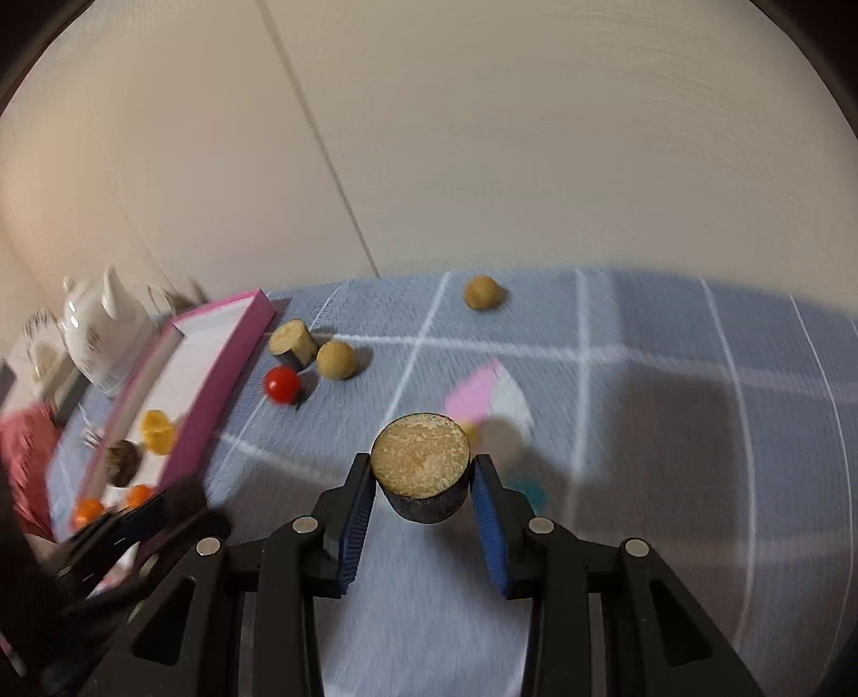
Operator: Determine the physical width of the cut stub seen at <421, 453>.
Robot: 3.3 centimeters.
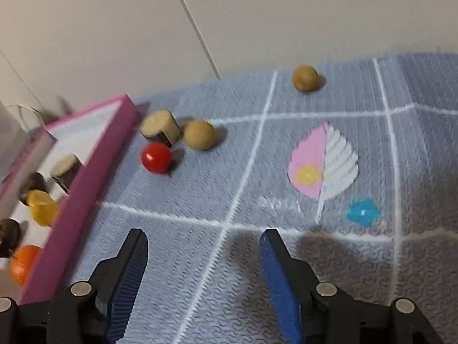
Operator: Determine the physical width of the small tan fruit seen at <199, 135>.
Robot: 2.7 centimeters.
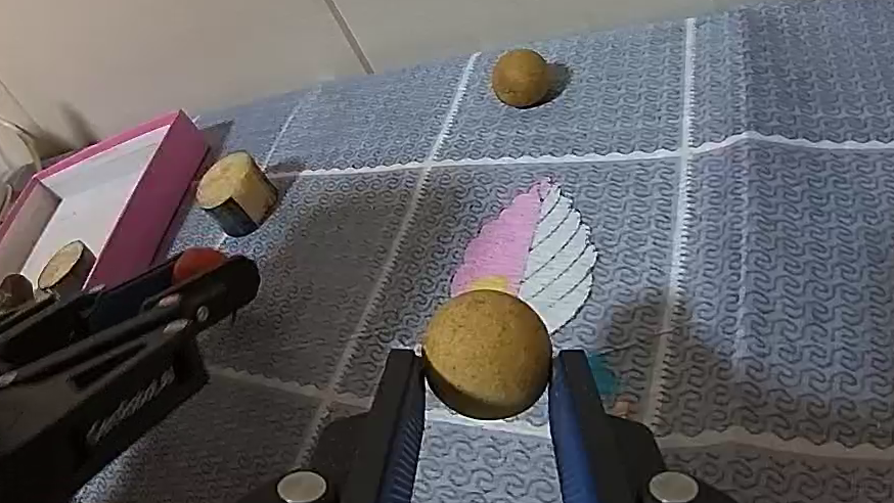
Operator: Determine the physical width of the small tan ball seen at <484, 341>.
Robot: 2.4 centimeters.
